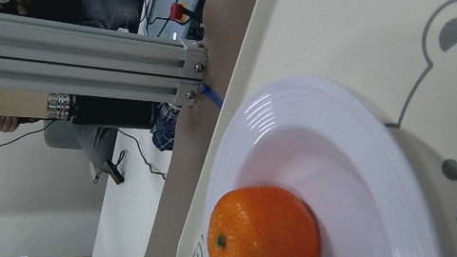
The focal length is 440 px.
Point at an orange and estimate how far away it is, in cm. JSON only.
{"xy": [262, 242], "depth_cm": 25.4}
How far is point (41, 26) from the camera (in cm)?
39.7
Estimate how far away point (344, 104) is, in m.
0.222
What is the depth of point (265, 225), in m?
0.258
